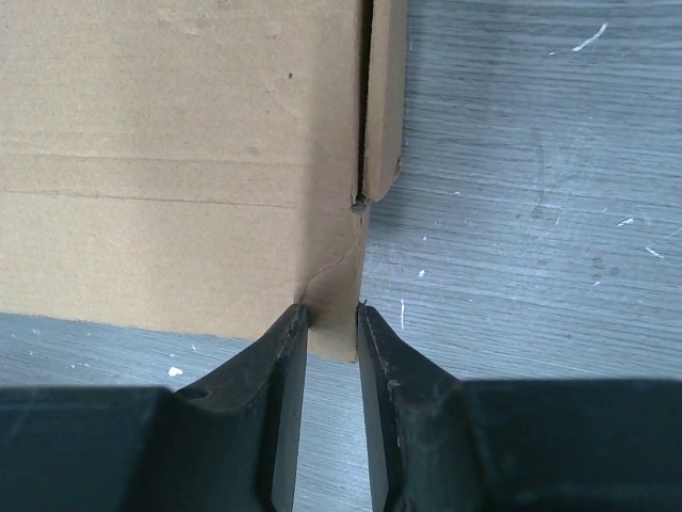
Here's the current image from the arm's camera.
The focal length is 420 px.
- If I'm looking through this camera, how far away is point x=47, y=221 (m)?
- 0.158 meters
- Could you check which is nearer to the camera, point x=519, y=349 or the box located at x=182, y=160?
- the box located at x=182, y=160
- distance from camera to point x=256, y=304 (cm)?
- 15.3 centimeters
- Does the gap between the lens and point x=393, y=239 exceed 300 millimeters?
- no
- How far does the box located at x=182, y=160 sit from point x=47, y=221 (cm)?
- 6.6 centimeters
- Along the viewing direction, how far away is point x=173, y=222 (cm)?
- 14.7 centimeters
